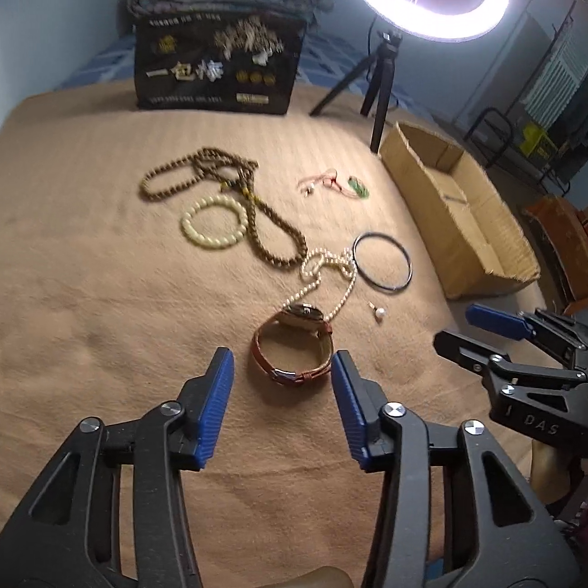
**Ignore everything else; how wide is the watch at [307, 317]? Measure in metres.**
Somewhere near 0.059m.

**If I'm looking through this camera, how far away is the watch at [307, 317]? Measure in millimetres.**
Roughly 202mm from the viewpoint.

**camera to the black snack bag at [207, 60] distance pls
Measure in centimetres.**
Approximately 28.6cm.

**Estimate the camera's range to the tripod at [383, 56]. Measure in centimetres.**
I'd estimate 28.5cm.

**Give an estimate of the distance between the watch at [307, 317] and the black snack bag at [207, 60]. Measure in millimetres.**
Estimated: 368mm.

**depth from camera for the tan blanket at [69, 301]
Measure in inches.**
Depth: 7.1in.

